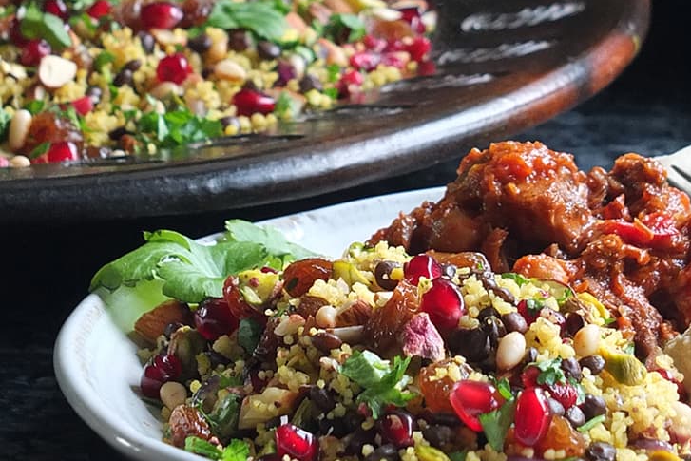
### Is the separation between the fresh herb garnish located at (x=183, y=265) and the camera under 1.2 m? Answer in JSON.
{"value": true}

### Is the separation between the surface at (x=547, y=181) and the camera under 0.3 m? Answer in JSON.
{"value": false}

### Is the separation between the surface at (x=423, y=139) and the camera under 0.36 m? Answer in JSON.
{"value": false}

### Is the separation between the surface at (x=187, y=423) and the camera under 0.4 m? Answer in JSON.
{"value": false}

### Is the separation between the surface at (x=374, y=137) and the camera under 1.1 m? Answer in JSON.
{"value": true}

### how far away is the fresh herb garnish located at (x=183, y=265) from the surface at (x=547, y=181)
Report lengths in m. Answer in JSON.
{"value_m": 0.093}

